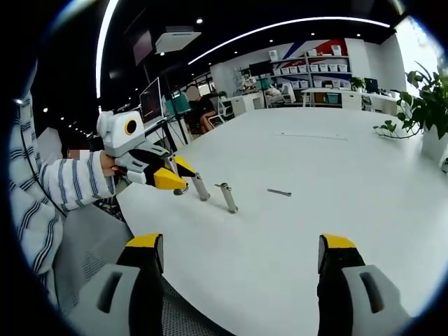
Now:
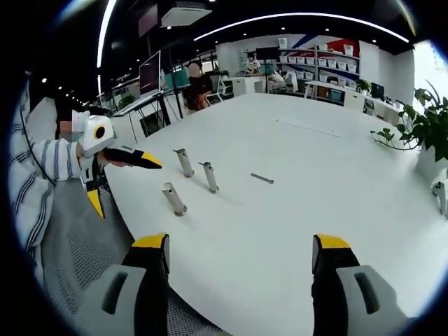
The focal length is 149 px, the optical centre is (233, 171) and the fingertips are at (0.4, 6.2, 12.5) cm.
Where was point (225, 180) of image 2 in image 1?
[242, 199]
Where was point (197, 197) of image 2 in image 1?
[217, 219]
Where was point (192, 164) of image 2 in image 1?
[207, 187]
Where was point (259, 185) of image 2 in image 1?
[277, 199]
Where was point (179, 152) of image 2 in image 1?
[193, 176]
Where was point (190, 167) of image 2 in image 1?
[205, 190]
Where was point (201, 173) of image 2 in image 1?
[218, 195]
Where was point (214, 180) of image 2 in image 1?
[233, 200]
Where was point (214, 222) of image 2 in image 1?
[237, 241]
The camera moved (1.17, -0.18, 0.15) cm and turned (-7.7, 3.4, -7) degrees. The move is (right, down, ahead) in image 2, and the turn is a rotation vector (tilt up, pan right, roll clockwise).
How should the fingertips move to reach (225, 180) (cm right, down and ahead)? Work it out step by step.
In image 1: (242, 199)
Lens distortion: small
Corrected for the turn = (242, 199) rotated by (7.7, -3.4, 7) degrees = (231, 179)
Parallax in x = 231 − 225 = 6 px, too small to triangulate
Depth ≈ 30.1 cm
Right of the camera ≈ -1.7 cm
Down from the camera ≈ 2.0 cm
Offset = (right, down, depth) − fingertips = (-1.7, 2.0, 30.1) − (0.4, 6.2, 12.5) = (-2.1, -4.2, 17.6) cm
Between the fingers? no
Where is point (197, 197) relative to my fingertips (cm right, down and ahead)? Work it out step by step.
In image 1: (217, 219)
Lens distortion: small
Corrected for the turn = (217, 219) rotated by (7.7, -3.4, 7) degrees = (204, 195)
Parallax in x = 204 − 197 = 7 px, too small to triangulate
Depth ≈ 27.2 cm
Right of the camera ≈ -6.7 cm
Down from the camera ≈ 5.0 cm
Offset = (right, down, depth) − fingertips = (-6.7, 5.0, 27.2) − (0.4, 6.2, 12.5) = (-7.1, -1.2, 14.7) cm
Between the fingers? no
